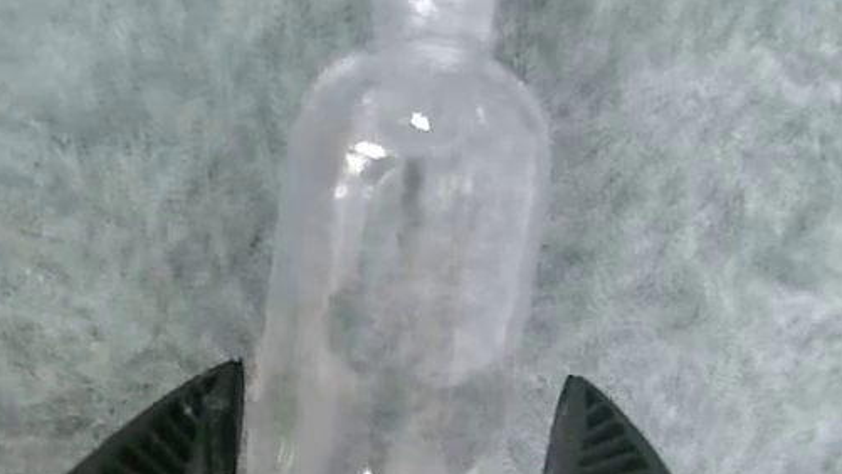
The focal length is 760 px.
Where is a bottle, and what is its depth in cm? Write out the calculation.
Location: (412, 190)
Endpoints: (268, 293), (519, 332)
Size in pixels = √((519 − 268)² + (332 − 293)²) = 254 px
Real size ≈ 5.4 cm
Distance from the camera = focal length × real size ÷ size in pixels = 760 × 5.4 ÷ 254 = 16.2 cm
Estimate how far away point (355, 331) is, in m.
0.15
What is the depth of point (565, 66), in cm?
15.3
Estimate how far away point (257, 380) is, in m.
0.15
